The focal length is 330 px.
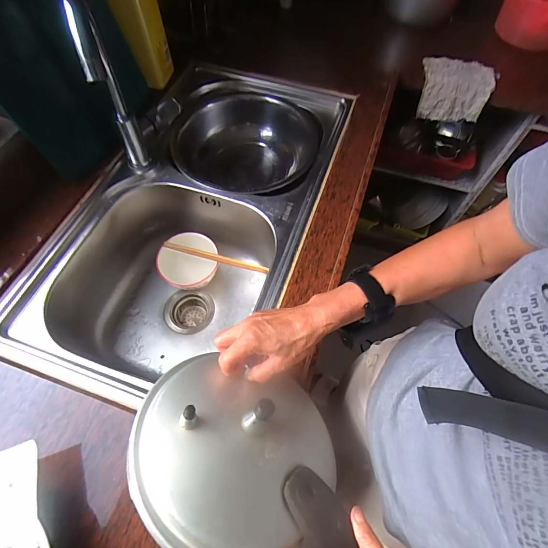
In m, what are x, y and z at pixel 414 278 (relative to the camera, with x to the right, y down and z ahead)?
(0.151, 0.005, 0.354)

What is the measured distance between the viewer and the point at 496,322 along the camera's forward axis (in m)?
0.22

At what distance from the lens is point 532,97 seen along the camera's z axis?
31.84 inches

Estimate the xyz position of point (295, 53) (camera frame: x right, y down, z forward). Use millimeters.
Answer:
(69, -712, 1067)

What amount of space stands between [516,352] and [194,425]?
0.27 metres

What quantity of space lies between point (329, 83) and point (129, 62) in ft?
2.53

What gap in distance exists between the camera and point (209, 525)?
273mm

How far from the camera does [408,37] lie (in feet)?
3.33

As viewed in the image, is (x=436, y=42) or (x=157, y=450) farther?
(x=436, y=42)

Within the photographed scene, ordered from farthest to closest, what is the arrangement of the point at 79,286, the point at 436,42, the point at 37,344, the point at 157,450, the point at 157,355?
the point at 436,42 → the point at 157,355 → the point at 79,286 → the point at 37,344 → the point at 157,450

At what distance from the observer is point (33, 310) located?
538mm

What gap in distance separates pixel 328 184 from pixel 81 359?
520 millimetres

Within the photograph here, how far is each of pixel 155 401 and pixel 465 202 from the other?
4.057 feet

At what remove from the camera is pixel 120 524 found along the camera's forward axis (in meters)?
0.39

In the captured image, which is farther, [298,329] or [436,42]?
[436,42]

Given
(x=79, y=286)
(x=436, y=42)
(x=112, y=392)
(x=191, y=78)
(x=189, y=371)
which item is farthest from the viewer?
(x=436, y=42)

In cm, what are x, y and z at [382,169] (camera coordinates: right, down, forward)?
(38.9, -37.7, 119.1)

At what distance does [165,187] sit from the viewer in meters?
0.68

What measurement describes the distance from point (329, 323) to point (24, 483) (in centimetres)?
37.3

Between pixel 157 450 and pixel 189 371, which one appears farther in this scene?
pixel 189 371

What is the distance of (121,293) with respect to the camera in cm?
74.4

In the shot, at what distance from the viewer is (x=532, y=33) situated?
841 mm

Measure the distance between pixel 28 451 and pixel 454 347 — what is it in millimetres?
485
